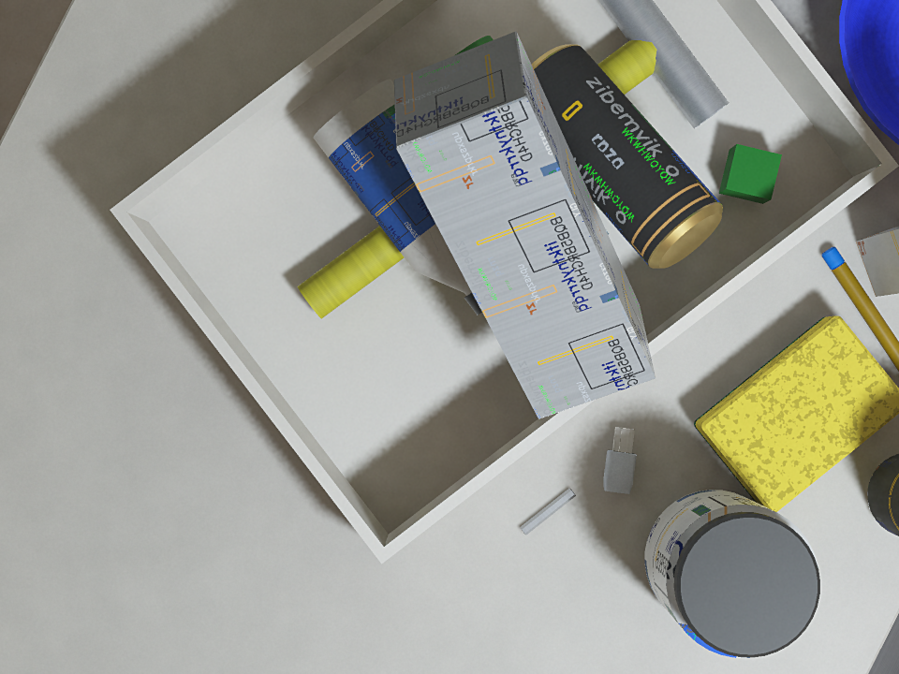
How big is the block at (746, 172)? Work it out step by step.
Real span ≈ 3.2 cm
Edge pixels: (724, 167), (775, 180)
Apparent span = √((775 − 724)² + (180 − 167)²) = 53 px
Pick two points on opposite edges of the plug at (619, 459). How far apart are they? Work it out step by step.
Real span ≈ 3.9 cm
Edge pixels: (616, 491), (624, 428)
Apparent span = √((624 − 616)² + (491 − 428)²) = 64 px
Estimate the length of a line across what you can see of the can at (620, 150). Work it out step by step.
Real span ≈ 4.9 cm
Edge pixels: (584, 182), (650, 124)
Apparent span = √((650 − 584)² + (182 − 124)²) = 88 px
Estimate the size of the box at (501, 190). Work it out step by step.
Real span ≈ 21.0 cm
Edge pixels: (443, 60), (595, 399)
Apparent span = √((595 − 443)² + (399 − 60)²) = 372 px
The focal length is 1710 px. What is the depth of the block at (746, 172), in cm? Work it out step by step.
Distance from the camera = focal length × real span / apparent span = 1710 × 3.2 / 53 = 103.2 cm
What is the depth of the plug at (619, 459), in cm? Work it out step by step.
Distance from the camera = focal length × real span / apparent span = 1710 × 3.9 / 64 = 104.2 cm
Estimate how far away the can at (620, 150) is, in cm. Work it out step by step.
Distance from the camera = focal length × real span / apparent span = 1710 × 4.9 / 88 = 95.2 cm
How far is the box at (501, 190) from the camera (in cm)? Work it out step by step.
Distance from the camera = focal length × real span / apparent span = 1710 × 21.0 / 372 = 96.5 cm
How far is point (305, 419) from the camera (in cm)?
106.7
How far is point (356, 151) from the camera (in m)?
0.990
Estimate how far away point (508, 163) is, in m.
0.869
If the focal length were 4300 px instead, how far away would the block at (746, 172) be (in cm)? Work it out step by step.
Distance from the camera = focal length × real span / apparent span = 4300 × 3.2 / 53 = 259.6 cm
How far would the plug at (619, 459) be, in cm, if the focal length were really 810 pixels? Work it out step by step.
Distance from the camera = focal length × real span / apparent span = 810 × 3.9 / 64 = 49.4 cm
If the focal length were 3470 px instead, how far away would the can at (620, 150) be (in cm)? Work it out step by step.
Distance from the camera = focal length × real span / apparent span = 3470 × 4.9 / 88 = 193.2 cm
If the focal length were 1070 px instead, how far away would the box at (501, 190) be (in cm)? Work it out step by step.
Distance from the camera = focal length × real span / apparent span = 1070 × 21.0 / 372 = 60.4 cm
